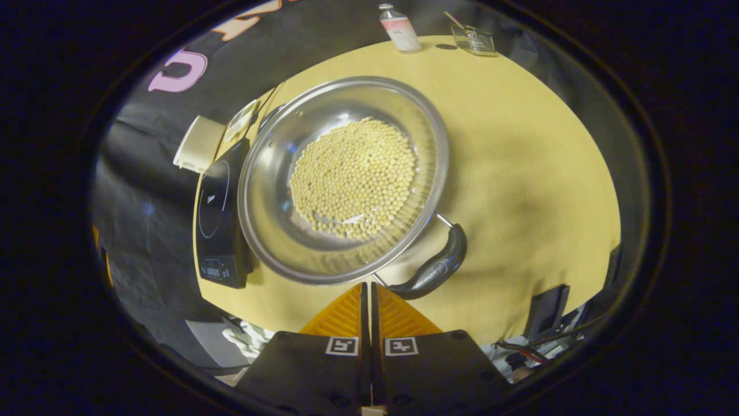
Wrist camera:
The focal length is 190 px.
(1) Please tell me the depth of pixel (459, 165) as seen from the camera. (Unit: mm)
Solution: About 201 millimetres.
(2) depth from camera for pixel (282, 127)
(Unit: mm)
Solution: About 240 millimetres.
(3) Looking at this photo, what's the depth of pixel (247, 318) in mm?
Solution: About 315 millimetres.
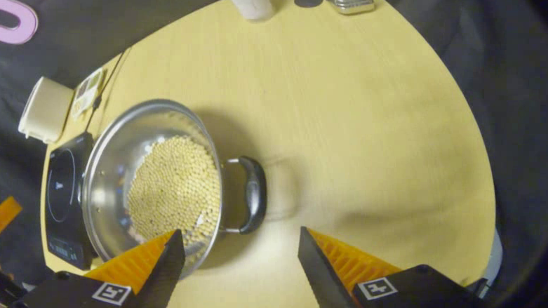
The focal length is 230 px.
(4) Please tell me the depth of pixel (408, 108) as seen from the camera. (Unit: mm)
Solution: About 239 millimetres.
(5) depth from camera for the cooktop located at (62, 196)
(Unit: mm)
Solution: About 343 millimetres.
(6) Looking at this photo, what's the depth of the pot located at (118, 168) in mm?
Solution: About 312 millimetres.
